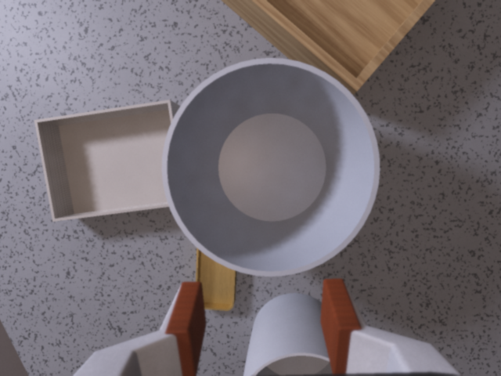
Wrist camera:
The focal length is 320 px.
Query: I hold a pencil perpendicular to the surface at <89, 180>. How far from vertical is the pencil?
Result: 0 degrees
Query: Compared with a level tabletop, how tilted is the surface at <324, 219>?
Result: 78 degrees
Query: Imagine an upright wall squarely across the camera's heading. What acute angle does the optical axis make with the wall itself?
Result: 7 degrees
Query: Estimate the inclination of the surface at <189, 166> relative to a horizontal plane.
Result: 81 degrees
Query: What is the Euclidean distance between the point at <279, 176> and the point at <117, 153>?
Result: 18 cm
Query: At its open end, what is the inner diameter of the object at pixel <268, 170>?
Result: 15 cm
